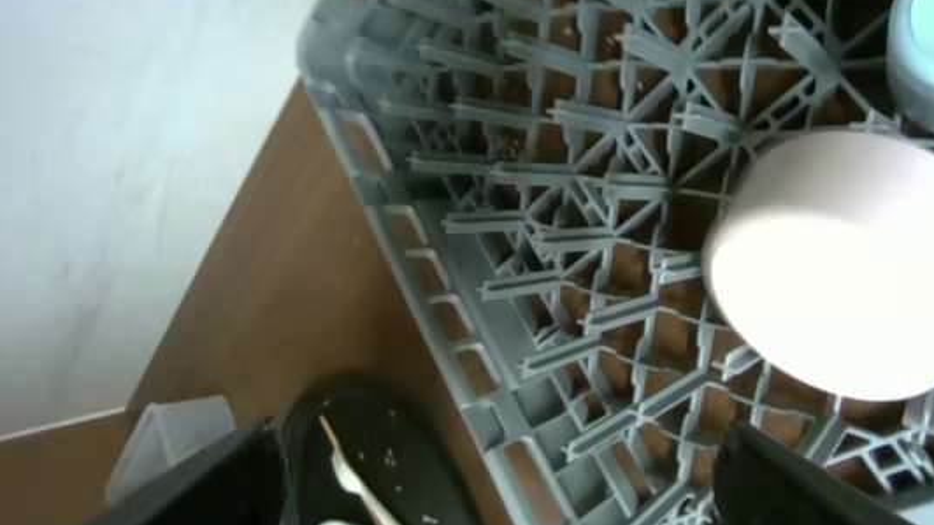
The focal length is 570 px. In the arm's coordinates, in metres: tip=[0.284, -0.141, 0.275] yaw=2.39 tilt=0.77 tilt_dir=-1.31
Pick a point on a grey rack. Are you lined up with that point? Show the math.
Grey rack: pixel (506, 216)
Where the gripper would land if lowered straight down: (787, 303)
Error right in the image ≈ -0.212 m
Error up in the image ≈ 0.035 m
Image right, in the arm's axes = (cos(yaw), sin(yaw)) = (cos(2.39), sin(2.39)) = (-0.731, 0.683)
Image up, in the arm's axes = (-sin(yaw), cos(yaw)) = (-0.683, -0.731)
Move = error right * image right + error up * image up = -0.212 * (-0.731, 0.683) + 0.035 * (-0.683, -0.731) = (0.131, -0.170) m
New position = tip + move = (0.284, -0.141) + (0.131, -0.170) = (0.415, -0.311) m
Distance to move = sqrt(0.131^2 + (-0.170)^2) = 0.215 m
Lined up (within 0.02 m)? 0.215 >= 0.02, so no
